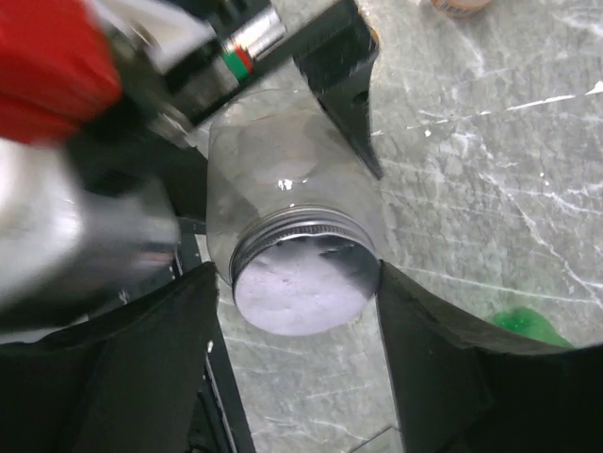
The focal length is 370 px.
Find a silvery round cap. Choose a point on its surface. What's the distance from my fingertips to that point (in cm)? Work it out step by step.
Where the fingertips would meet: at (295, 270), depth: about 14.9 cm
Silvery round cap: at (304, 269), depth: about 12.6 cm
Ahead = object depth - fingertip depth = 12.6 - 14.9 = -2.3 cm
Right of the fingertips: about 0.4 cm
Down from the fingertips: about -0.3 cm
Straight-line distance = sqrt(ahead^2 + right^2 + down^2) = sqrt((-2.3)^2 + 0.4^2 + (-0.3)^2) = 2.4 cm
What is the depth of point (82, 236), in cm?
5.5
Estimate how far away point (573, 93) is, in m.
0.34
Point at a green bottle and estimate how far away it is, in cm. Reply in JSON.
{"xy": [526, 323], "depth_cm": 37.4}
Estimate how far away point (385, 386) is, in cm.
43.4
